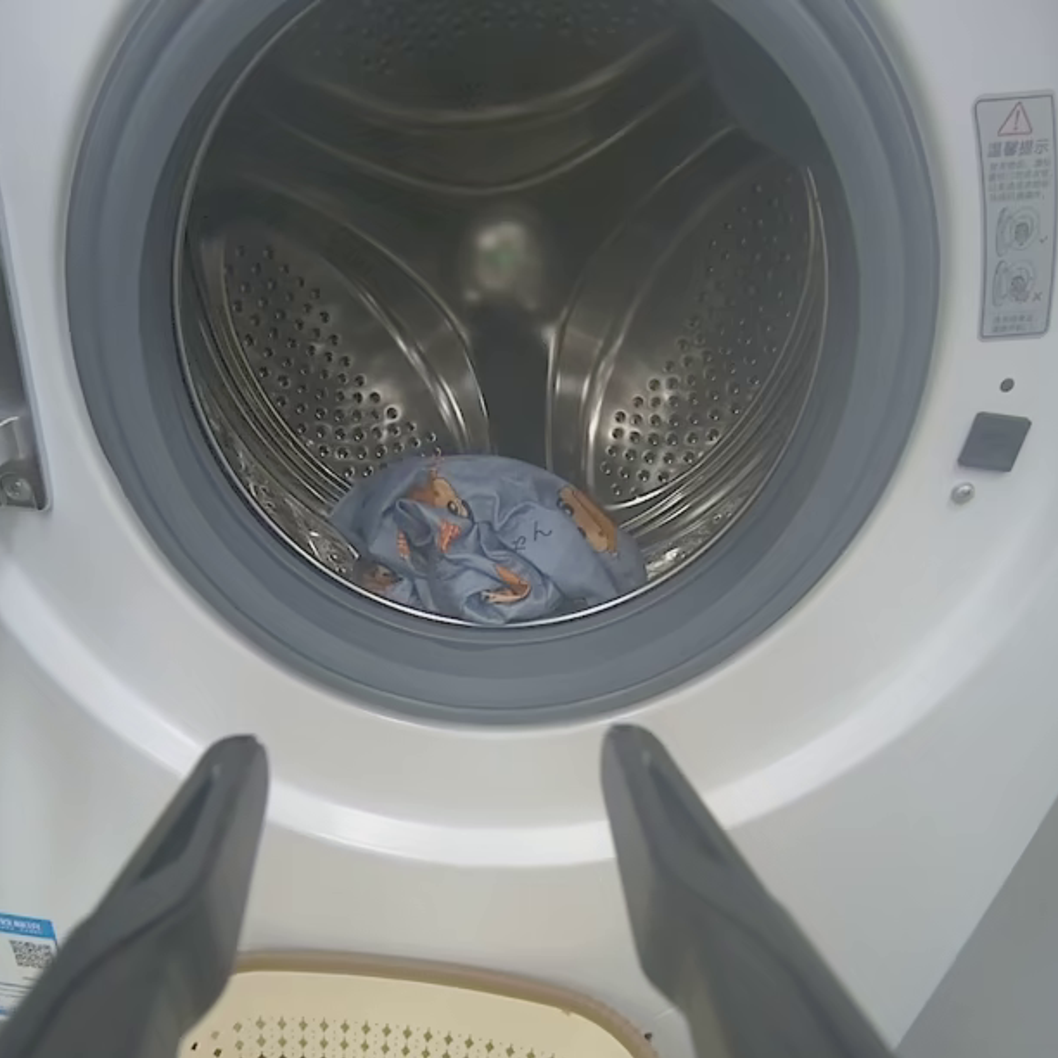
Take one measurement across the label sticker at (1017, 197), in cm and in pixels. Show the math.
Real size ~ 8.0 cm
Endpoints: (1014, 95), (1022, 337)
Apparent size = sqrt((1022 - 1014)**2 + (337 - 95)**2) = 242 px
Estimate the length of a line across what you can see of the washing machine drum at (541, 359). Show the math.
Real size ~ 31.7 cm
Endpoints: (80, 359), (925, 359)
Apparent size = 925 - 80 = 845 px
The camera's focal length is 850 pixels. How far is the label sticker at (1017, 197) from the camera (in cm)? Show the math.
Depth = focal length * real size / apparent size = 850 * 8.0 / 242 = 28.1 cm
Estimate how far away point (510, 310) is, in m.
0.635
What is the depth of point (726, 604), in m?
0.367
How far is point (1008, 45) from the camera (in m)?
0.258
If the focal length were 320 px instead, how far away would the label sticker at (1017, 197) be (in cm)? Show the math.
Depth = focal length * real size / apparent size = 320 * 8.0 / 242 = 10.6 cm
